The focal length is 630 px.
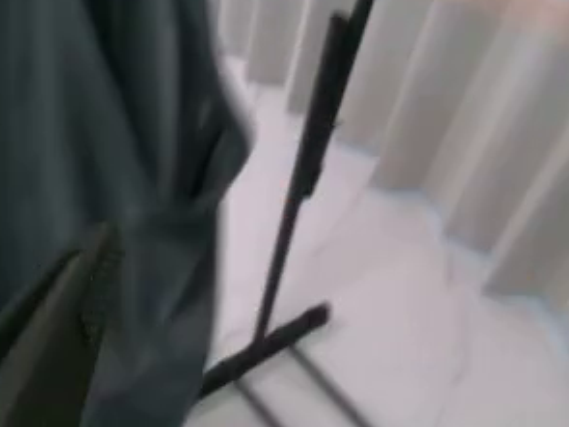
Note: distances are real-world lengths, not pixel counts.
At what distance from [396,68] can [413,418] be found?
856mm

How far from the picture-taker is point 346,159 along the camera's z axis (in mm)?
1775

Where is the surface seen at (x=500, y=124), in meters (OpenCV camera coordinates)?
(0.479, -0.195, 1.383)

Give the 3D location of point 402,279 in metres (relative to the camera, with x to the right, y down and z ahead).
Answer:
(0.285, 0.161, 1.501)

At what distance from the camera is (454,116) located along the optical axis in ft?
5.02

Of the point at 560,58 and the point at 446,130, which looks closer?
the point at 560,58

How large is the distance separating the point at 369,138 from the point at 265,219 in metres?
0.41

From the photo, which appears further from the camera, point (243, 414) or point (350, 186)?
point (350, 186)

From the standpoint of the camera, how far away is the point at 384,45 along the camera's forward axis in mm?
1586

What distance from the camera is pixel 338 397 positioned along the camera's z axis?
1.24 metres

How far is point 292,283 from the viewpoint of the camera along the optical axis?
1433 mm

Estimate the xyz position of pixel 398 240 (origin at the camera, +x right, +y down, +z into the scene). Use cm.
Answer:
(29.0, 7.1, 158.9)

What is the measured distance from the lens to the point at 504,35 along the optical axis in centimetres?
133.9

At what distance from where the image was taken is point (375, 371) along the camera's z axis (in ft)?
4.27

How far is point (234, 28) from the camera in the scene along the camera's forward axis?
1.96 m

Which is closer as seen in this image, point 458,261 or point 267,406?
point 267,406

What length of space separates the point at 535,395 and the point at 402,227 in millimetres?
531

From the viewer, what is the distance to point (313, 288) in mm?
1434

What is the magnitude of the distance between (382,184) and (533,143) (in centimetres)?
45.1

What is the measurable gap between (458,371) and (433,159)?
0.56 meters

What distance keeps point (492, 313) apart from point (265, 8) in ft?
3.45
